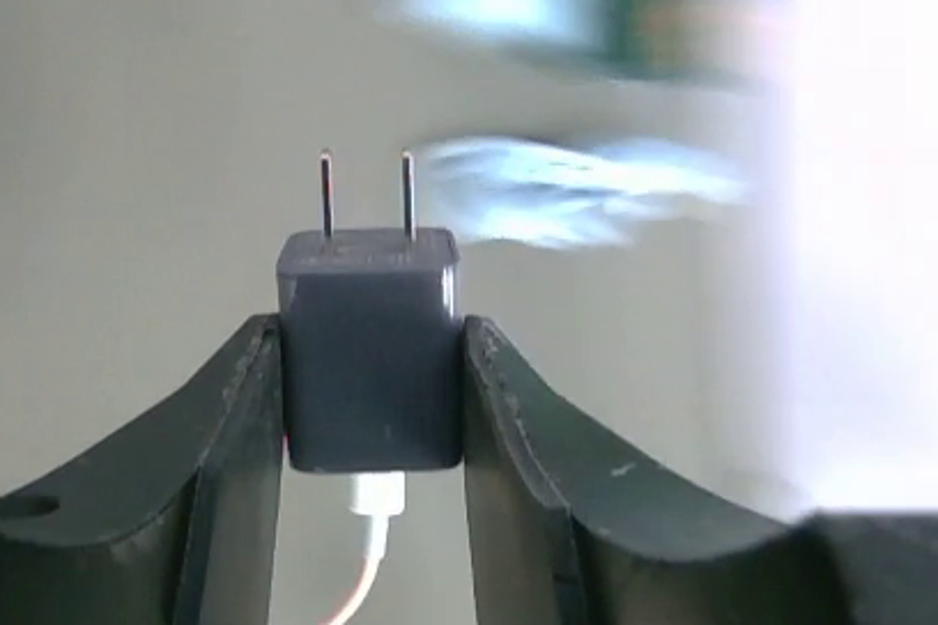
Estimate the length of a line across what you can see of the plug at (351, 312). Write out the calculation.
Real size ≈ 2.6 cm
Edges: (281, 312), (456, 312)
Size in the image = 456 - 281 = 175 px
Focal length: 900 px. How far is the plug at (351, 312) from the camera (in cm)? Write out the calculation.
Distance = focal length · real size / size in the image = 900 · 2.6 / 175 = 13.4 cm
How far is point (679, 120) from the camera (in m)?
0.635
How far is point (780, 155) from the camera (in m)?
0.697
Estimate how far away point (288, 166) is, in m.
0.341
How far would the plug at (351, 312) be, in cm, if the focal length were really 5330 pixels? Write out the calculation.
Distance = focal length · real size / size in the image = 5330 · 2.6 / 175 = 79.2 cm
